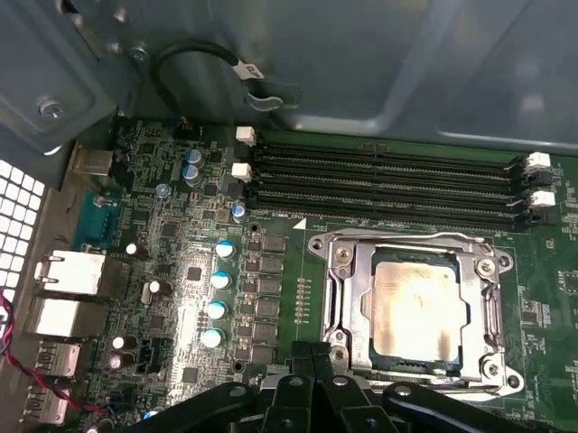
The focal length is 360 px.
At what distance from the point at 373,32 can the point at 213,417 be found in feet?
0.458

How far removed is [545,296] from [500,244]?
0.105 ft

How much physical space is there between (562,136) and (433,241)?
88mm

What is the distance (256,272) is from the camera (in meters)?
0.175

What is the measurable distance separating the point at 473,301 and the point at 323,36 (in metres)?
0.135

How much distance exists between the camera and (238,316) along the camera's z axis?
16.9 centimetres

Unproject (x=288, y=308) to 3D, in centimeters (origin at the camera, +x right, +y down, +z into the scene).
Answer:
(0.1, 4.2, 17.1)

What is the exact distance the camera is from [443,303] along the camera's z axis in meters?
0.165

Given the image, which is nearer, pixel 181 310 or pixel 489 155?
pixel 181 310

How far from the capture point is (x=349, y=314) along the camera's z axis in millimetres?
165

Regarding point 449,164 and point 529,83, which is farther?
point 449,164

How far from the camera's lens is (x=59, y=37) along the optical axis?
0.364ft

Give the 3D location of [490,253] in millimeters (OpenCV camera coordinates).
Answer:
(100, 16, 175)

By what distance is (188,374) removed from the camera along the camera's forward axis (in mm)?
162

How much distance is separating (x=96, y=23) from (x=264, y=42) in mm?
61

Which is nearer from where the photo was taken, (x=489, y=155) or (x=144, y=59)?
(x=144, y=59)

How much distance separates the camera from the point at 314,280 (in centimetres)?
17.4

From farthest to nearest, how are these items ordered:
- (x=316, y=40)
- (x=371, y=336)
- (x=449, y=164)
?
(x=449, y=164), (x=371, y=336), (x=316, y=40)

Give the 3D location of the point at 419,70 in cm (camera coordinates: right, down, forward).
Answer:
(5.5, -6.3, 14.9)

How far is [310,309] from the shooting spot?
0.170 metres

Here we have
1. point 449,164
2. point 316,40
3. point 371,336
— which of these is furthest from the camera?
point 449,164

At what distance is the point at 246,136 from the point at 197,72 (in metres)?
0.036

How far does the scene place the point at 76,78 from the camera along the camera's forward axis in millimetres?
124
